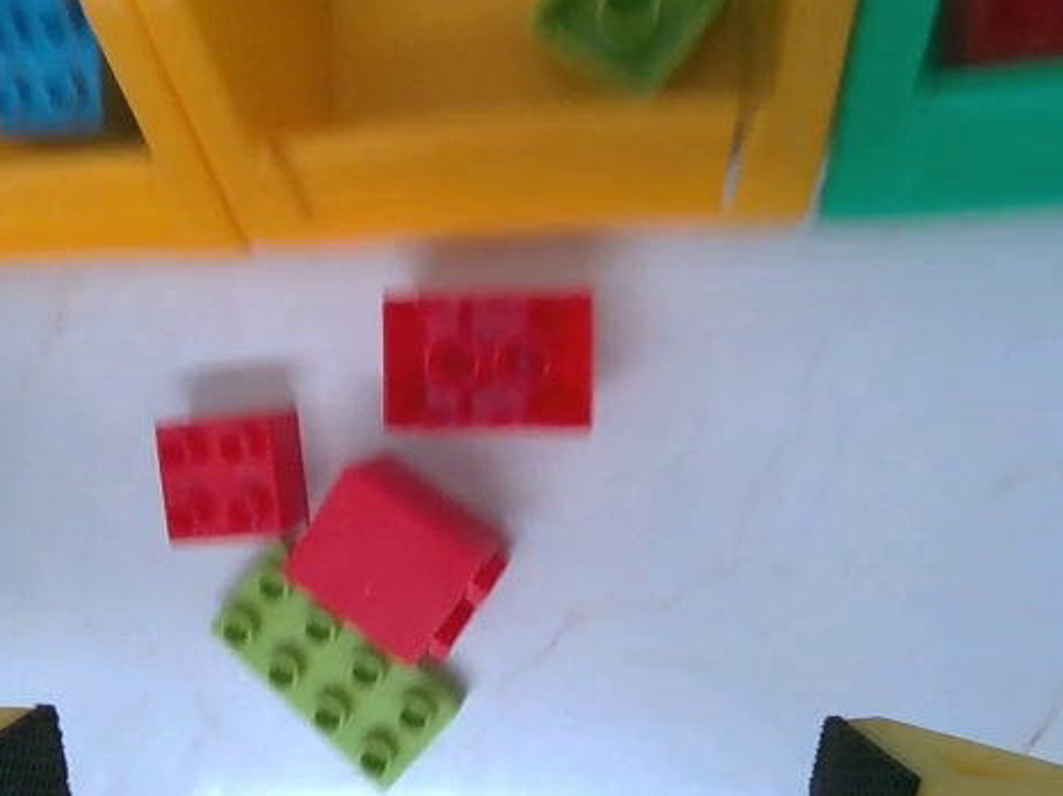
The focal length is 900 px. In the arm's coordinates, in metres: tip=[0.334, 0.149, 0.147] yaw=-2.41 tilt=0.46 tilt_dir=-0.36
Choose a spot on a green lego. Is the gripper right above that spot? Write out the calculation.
Green lego: pixel (341, 678)
Going straight down, the gripper lands at: (557, 539)
Error right in the picture ≈ -0.053 m
Error up in the picture ≈ -0.037 m
Picture right, in the arm's axes = (cos(yaw), sin(yaw)) = (cos(-2.41), sin(-2.41)) = (-0.744, -0.668)
Picture up, in the arm's axes = (-sin(yaw), cos(yaw)) = (0.668, -0.744)
Move = error right × picture right + error up × picture up = -0.053 × (-0.744, -0.668) + (-0.037) × (0.668, -0.744) = (0.015, 0.063) m
Goal = tip + move = (0.334, 0.149) + (0.015, 0.063) = (0.349, 0.212) m
Distance to move = √(0.015² + 0.063²) = 0.065 m
Lined up (within 0.02 m)? 0.065 ≥ 0.02, so no
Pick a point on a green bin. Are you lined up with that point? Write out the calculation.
Green bin: pixel (888, 94)
Going straight down, the gripper lands at: (557, 539)
Error right in the picture ≈ 0.060 m
Error up in the picture ≈ 0.089 m
Picture right, in the arm's axes = (cos(yaw), sin(yaw)) = (cos(-2.41), sin(-2.41)) = (-0.744, -0.668)
Picture up, in the arm's axes = (-sin(yaw), cos(yaw)) = (0.668, -0.744)
Move = error right × picture right + error up × picture up = 0.060 × (-0.744, -0.668) + 0.089 × (0.668, -0.744) = (0.015, -0.106) m
Goal = tip + move = (0.334, 0.149) + (0.015, -0.106) = (0.349, 0.043) m
Distance to move = √(0.015² + (-0.106)²) = 0.107 m
Lined up (within 0.02 m)? 0.107 ≥ 0.02, so no
